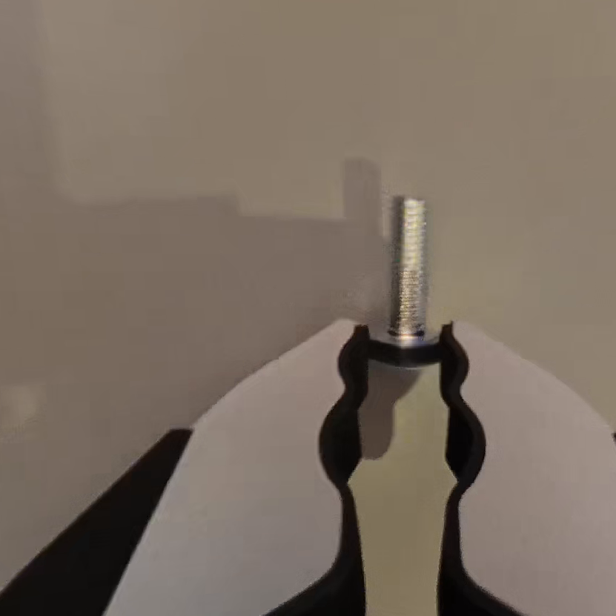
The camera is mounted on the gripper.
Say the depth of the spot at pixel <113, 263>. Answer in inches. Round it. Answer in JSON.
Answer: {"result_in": 6}
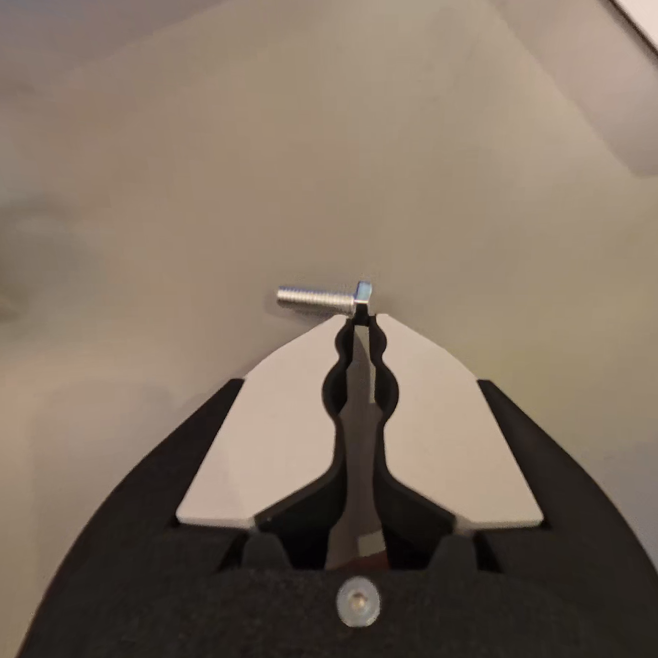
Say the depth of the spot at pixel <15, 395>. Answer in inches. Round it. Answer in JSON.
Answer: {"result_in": 6}
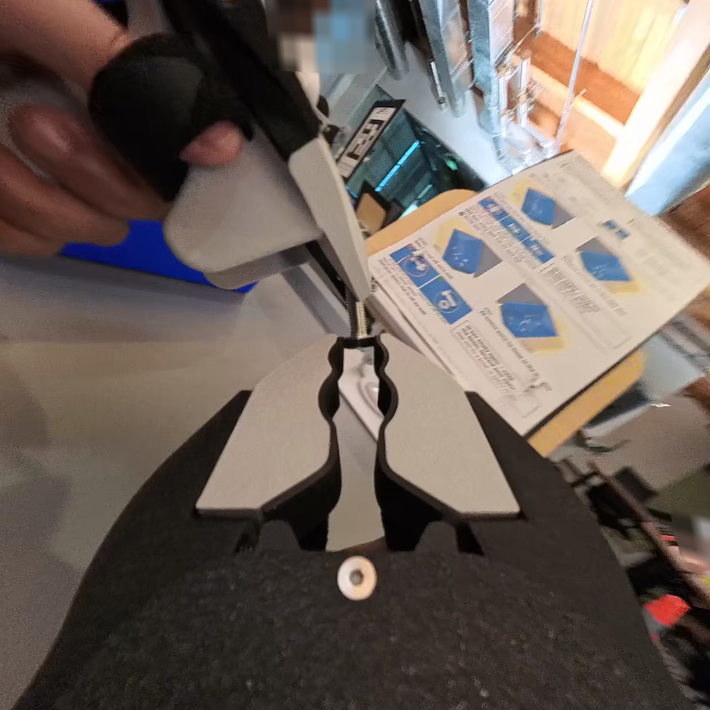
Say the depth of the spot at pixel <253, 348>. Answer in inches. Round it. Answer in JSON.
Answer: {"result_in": 14}
